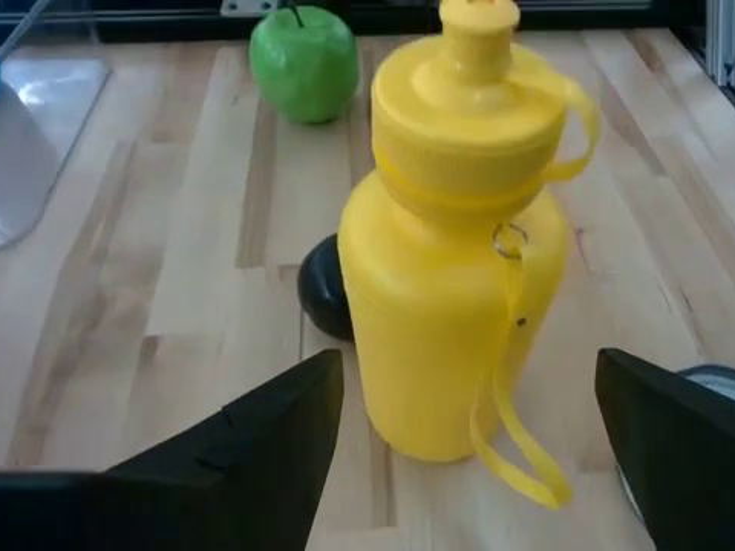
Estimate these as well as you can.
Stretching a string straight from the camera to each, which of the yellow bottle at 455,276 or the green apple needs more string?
The green apple
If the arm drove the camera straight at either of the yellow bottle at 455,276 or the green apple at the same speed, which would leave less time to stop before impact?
The yellow bottle
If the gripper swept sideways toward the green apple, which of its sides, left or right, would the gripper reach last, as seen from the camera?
Left
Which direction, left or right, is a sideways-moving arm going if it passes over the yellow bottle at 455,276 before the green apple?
Left
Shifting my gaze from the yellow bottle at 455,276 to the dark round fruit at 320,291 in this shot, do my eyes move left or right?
Left
